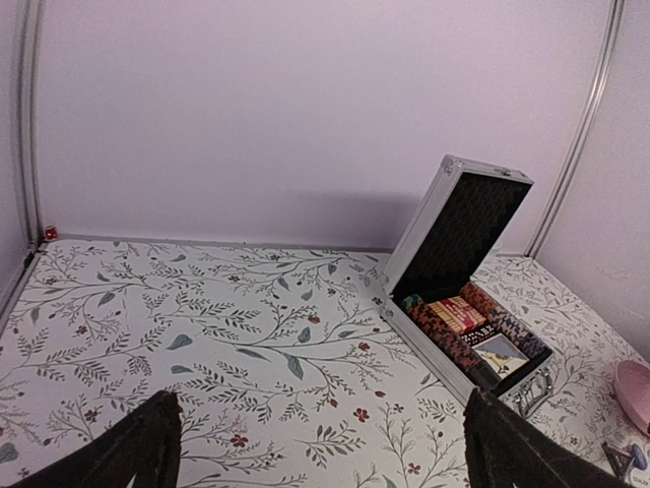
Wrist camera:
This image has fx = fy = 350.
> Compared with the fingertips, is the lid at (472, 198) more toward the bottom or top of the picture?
top
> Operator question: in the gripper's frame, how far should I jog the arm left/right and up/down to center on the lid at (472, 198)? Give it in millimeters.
187 mm right / 40 mm down
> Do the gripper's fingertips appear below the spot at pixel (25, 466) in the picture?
no
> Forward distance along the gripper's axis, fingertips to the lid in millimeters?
323 mm
